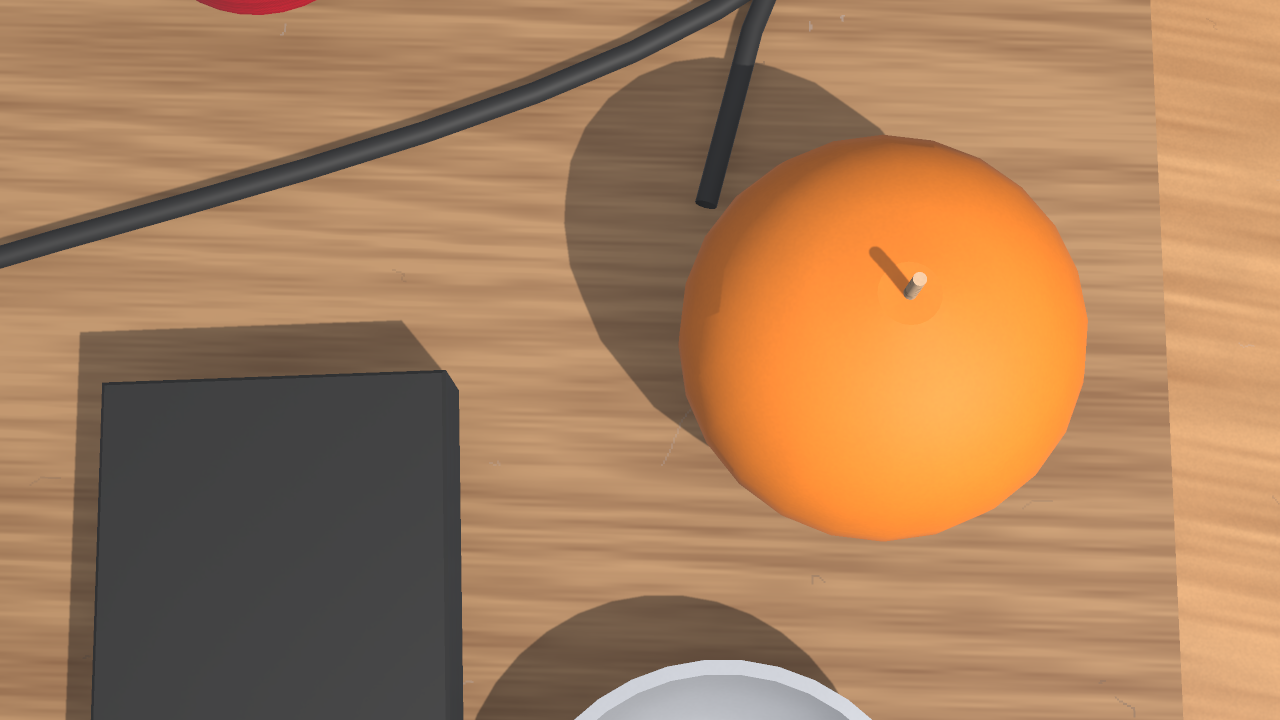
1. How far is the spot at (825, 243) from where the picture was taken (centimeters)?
28.6 cm, roughly.
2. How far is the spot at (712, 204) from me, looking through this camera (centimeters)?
36.4 cm.
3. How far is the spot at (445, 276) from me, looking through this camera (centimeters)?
I'd estimate 36.1 cm.
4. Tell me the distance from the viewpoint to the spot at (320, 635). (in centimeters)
Roughly 31.9 cm from the viewpoint.
